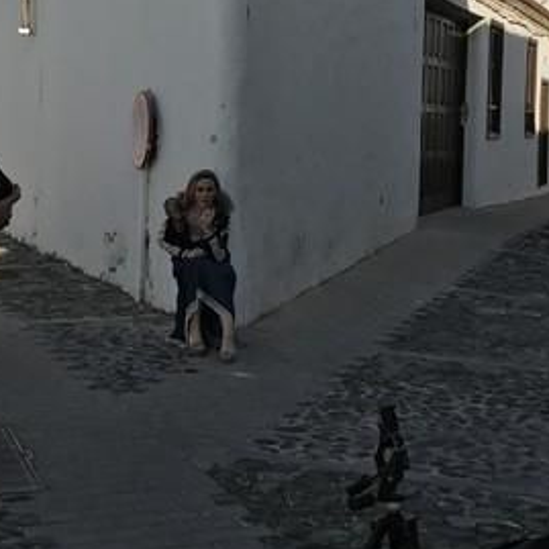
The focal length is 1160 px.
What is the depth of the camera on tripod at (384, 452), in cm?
291.5
